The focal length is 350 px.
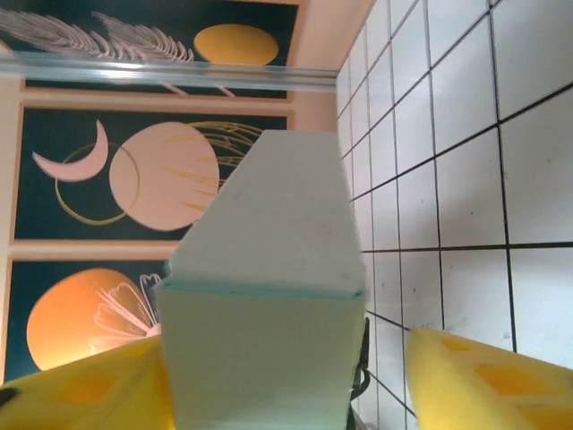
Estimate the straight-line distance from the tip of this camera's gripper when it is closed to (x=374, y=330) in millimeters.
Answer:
512

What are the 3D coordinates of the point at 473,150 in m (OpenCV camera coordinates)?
(0.170, -0.062, 0.319)

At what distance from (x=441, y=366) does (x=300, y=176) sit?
66mm

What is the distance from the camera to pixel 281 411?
76mm

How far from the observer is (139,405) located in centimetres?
6.6

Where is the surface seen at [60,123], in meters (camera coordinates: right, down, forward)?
(-0.522, -0.221, 0.809)

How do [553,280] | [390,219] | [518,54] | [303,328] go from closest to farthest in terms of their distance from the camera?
[303,328] → [553,280] → [518,54] → [390,219]

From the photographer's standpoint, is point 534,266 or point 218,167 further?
point 218,167

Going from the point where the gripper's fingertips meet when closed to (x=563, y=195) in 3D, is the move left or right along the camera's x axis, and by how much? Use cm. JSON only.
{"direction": "right", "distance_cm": 17.8}

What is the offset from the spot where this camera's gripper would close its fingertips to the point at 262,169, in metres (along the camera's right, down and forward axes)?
(-0.010, -0.051, 0.026)

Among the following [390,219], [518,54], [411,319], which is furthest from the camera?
[390,219]

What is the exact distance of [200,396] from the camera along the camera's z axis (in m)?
0.07

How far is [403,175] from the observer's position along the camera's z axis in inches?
18.40

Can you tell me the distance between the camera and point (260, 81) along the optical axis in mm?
853

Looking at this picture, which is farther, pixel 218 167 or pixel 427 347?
pixel 218 167

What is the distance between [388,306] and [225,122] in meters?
0.58

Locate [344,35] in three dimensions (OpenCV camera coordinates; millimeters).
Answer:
(118, -372, 714)

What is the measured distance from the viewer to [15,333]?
2.484 feet

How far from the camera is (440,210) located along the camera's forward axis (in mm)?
375

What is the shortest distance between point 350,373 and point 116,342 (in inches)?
33.25

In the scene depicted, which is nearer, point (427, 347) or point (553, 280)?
point (427, 347)

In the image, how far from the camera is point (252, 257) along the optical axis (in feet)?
0.23

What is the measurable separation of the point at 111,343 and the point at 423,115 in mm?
770

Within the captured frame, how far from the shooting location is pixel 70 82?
818 mm

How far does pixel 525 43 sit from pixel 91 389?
0.33 metres

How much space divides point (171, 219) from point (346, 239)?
79.2 cm

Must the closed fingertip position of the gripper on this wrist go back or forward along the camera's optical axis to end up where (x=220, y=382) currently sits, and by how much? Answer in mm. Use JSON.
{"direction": "back", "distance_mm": 20}
